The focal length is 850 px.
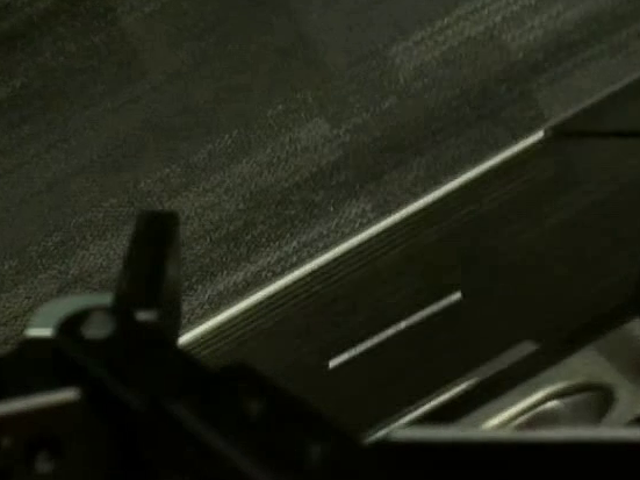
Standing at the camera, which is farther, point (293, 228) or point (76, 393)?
point (293, 228)

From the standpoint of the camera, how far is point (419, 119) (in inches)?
41.64

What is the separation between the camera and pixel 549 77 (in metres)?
1.065

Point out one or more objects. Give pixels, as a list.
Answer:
- metal cabinet handle (592, 387)

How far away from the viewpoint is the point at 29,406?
0.109 meters

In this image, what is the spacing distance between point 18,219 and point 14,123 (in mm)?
118

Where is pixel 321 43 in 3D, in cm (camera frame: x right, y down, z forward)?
(0.1, -24.1, 103.8)

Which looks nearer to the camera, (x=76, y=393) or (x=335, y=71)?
(x=76, y=393)

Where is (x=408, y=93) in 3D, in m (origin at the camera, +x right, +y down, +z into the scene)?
(0.108, -0.181, 1.053)

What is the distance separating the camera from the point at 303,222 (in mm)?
1061

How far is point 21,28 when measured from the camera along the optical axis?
101.0cm

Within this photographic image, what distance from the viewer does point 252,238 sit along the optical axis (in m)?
1.059

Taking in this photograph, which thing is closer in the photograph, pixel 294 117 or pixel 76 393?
pixel 76 393

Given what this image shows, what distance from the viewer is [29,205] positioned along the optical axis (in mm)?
1036

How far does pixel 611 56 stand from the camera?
1069 mm

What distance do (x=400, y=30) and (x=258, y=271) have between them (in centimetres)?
34.4
